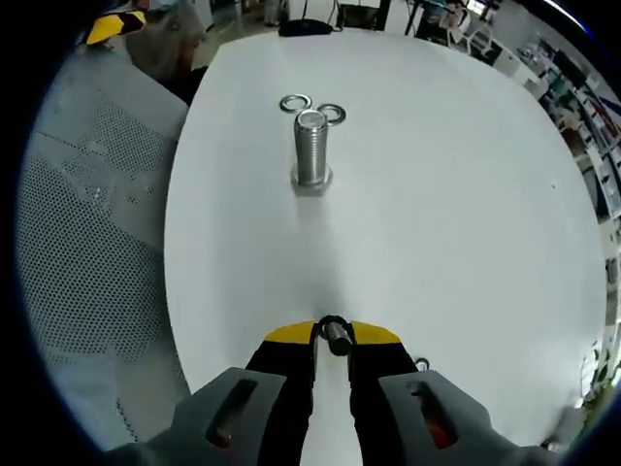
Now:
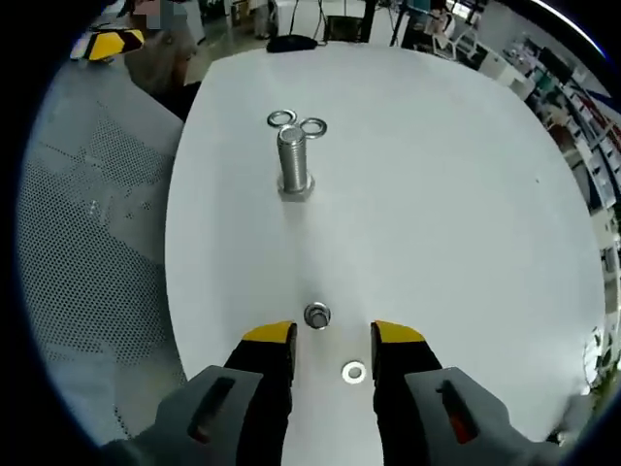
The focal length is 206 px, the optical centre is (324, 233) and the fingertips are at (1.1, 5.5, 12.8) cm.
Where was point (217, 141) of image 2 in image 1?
[226, 124]
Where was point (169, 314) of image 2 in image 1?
[166, 306]
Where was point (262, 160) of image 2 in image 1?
[274, 148]
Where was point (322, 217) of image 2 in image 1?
[340, 214]
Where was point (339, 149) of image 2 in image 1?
[358, 140]
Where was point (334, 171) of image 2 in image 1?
[353, 163]
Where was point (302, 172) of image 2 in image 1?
[320, 163]
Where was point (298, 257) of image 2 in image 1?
[313, 257]
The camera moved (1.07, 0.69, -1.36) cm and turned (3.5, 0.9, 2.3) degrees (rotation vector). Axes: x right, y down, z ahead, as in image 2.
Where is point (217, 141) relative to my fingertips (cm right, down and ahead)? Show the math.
In image 1: (226, 124)
Lens distortion: too large to triangulate
Estimated depth ≈ 21.0 cm
Right of the camera ≈ -13.1 cm
Down from the camera ≈ -11.3 cm
From the fingertips = (right, down, depth) - fingertips = (-13.1, -11.3, 21.0) - (1.1, 5.5, 12.8) = (-14.2, -16.8, 8.2) cm
Would the fingertips close on that exact spot? no
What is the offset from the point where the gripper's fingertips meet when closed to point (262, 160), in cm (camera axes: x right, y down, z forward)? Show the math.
In image 1: (274, 148)
Lens distortion: small
With the camera's turn undone = (274, 148) rotated by (-3.5, -0.9, -2.3) degrees = (269, 164)
Disparity in x = 269 - 262 = 7 px, too small to triangulate
Estimated depth ≈ 20.0 cm
Right of the camera ≈ -6.5 cm
Down from the camera ≈ -7.6 cm
From the fingertips = (right, down, depth) - fingertips = (-6.5, -7.6, 20.0) - (1.1, 5.5, 12.8) = (-7.6, -13.1, 7.2) cm
Would the fingertips close on that exact spot? no
